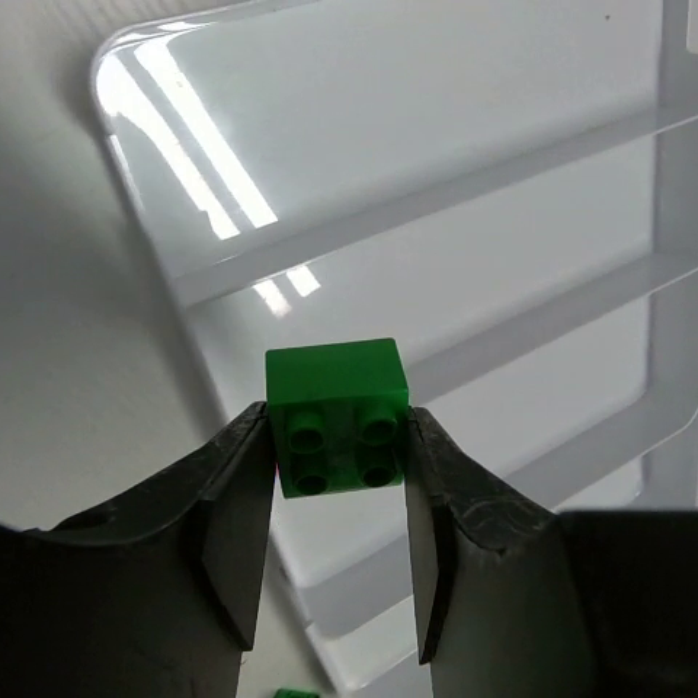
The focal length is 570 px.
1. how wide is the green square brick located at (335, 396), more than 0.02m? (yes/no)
yes
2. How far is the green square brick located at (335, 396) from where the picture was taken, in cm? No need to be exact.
13cm, roughly.
